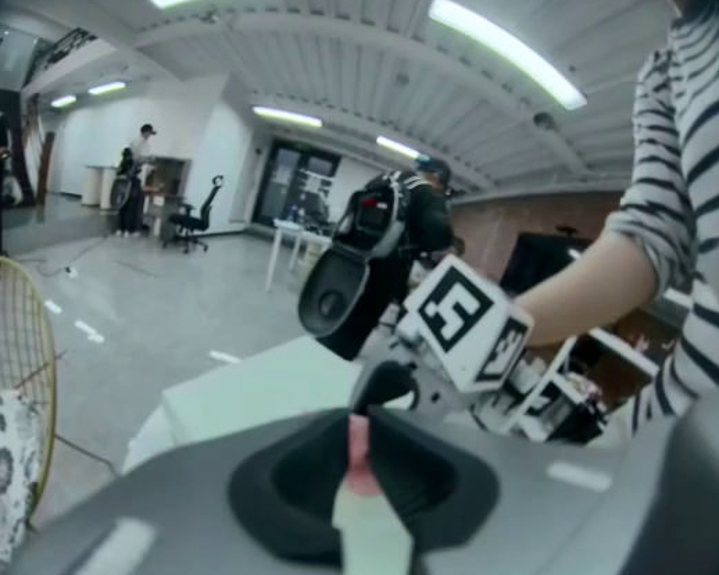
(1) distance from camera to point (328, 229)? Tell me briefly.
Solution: Measured from the camera, point (328, 229) is 2.064 m away.
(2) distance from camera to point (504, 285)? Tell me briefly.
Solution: Measured from the camera, point (504, 285) is 2.155 m away.
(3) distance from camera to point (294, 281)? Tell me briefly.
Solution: Measured from the camera, point (294, 281) is 2.806 m away.
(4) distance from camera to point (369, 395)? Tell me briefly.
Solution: Measured from the camera, point (369, 395) is 0.209 m away.
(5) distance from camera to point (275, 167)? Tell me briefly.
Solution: Measured from the camera, point (275, 167) is 4.199 m away.
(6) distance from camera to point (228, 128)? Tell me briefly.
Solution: Measured from the camera, point (228, 128) is 2.818 m away.
